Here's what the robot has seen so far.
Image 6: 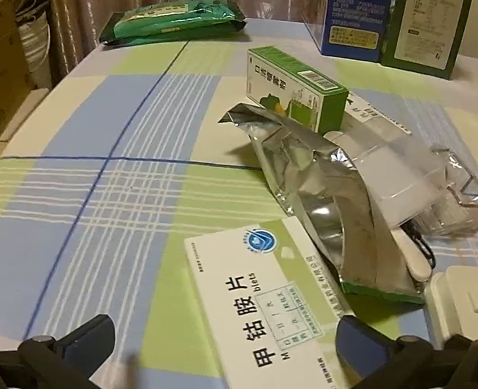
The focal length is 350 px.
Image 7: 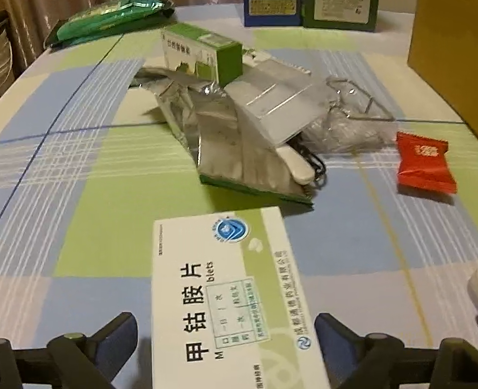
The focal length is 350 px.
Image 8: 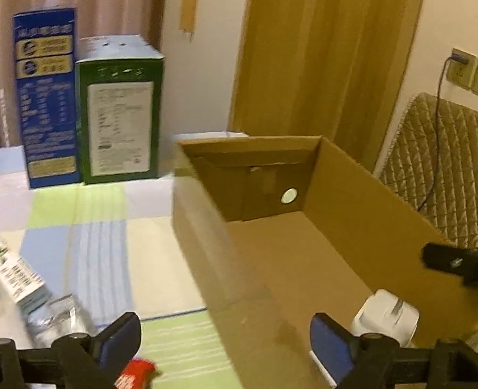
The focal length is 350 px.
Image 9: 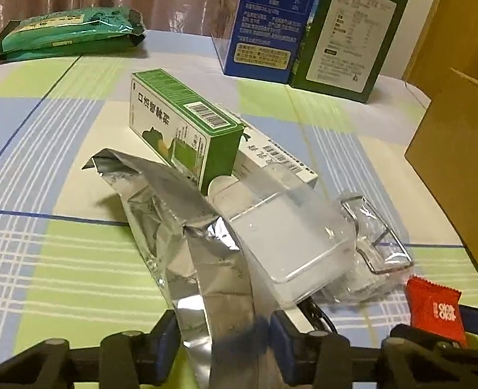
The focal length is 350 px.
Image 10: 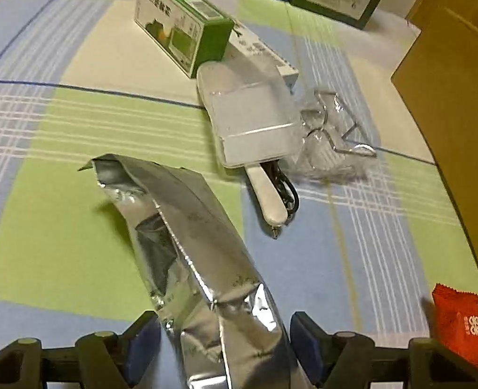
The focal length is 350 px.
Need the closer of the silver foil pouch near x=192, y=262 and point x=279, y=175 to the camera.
Between the silver foil pouch near x=192, y=262 and point x=279, y=175, the one more in the foreground is the silver foil pouch near x=192, y=262.
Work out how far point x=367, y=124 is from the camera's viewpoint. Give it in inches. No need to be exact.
The scene depth at point x=367, y=124 is 13 in.
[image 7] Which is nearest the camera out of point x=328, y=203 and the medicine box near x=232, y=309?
Weighing point x=328, y=203 against the medicine box near x=232, y=309 for camera distance, the nearer is the medicine box near x=232, y=309.
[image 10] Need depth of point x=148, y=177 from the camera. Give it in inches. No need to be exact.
Point x=148, y=177 has a depth from the camera of 6 in.
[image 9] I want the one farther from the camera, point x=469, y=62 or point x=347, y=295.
In terms of distance to the camera, between point x=469, y=62 and point x=347, y=295 the larger belongs to point x=469, y=62.
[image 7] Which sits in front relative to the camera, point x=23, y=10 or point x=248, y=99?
Of the two, point x=23, y=10 and point x=248, y=99, the one nearest the camera is point x=248, y=99.
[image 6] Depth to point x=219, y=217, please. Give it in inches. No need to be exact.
The camera is separated from point x=219, y=217 by 10 in.
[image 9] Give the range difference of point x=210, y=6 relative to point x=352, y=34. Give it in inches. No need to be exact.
Seen from the camera, point x=210, y=6 lies further off than point x=352, y=34 by about 32 in.
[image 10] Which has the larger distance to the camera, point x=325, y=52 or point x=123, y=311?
Of point x=325, y=52 and point x=123, y=311, the one with the larger depth is point x=325, y=52.
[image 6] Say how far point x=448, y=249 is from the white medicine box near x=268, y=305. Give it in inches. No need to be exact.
Between point x=448, y=249 and the white medicine box near x=268, y=305, the distance is 6 in.
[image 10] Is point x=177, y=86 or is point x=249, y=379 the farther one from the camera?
Of point x=177, y=86 and point x=249, y=379, the camera is farther from point x=177, y=86.
